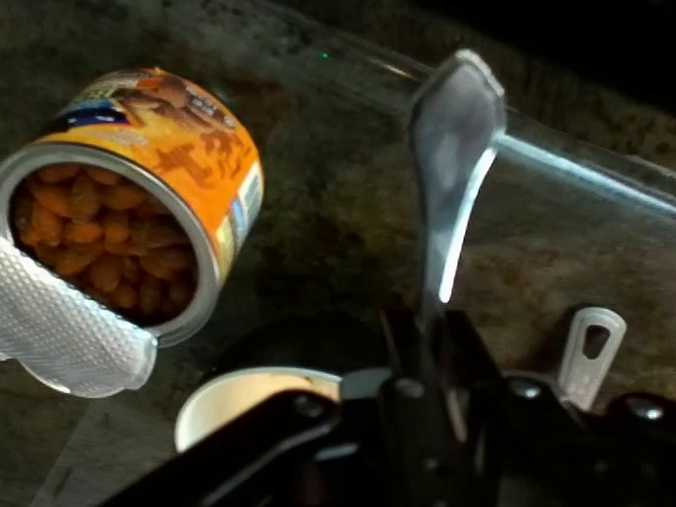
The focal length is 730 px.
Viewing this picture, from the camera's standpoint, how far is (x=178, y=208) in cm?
22.4

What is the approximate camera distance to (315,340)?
0.272 m

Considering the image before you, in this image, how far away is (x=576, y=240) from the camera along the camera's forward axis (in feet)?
0.919

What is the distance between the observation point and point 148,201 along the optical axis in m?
0.241

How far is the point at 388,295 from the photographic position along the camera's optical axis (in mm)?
312

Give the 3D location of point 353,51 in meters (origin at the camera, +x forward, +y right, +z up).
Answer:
(0.265, 0.005, 0.072)

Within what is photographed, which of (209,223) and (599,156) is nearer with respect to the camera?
(209,223)

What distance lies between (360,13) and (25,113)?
0.204 meters

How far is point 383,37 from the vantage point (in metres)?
0.423

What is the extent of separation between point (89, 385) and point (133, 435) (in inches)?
5.70

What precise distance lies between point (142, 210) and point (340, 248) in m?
0.089

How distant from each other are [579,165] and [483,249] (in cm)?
4.7

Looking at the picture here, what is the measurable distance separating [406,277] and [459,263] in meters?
0.023

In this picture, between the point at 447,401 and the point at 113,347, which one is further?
the point at 113,347

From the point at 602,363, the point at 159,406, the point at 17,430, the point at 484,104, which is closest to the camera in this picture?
the point at 484,104

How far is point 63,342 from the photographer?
263 mm

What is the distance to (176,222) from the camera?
244 millimetres

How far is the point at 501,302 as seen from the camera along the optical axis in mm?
303

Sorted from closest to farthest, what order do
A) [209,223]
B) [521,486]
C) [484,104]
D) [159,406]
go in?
[521,486]
[484,104]
[209,223]
[159,406]

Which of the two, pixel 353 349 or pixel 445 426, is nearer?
pixel 445 426

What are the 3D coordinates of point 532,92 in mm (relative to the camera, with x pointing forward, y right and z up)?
(427, 110, 91)

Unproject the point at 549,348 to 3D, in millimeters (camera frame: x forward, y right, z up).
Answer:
(313, 89, -40)

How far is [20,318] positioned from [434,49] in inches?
10.78
